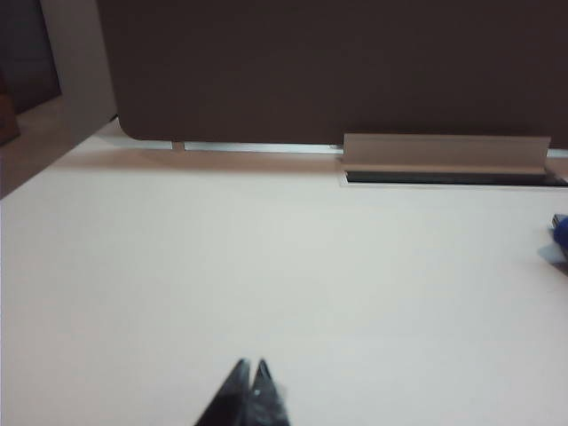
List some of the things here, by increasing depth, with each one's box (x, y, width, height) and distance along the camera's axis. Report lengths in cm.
dark brown divider panel: [99, 0, 469, 146], 70.1 cm
brown cardboard box: [0, 72, 20, 74], 299.0 cm

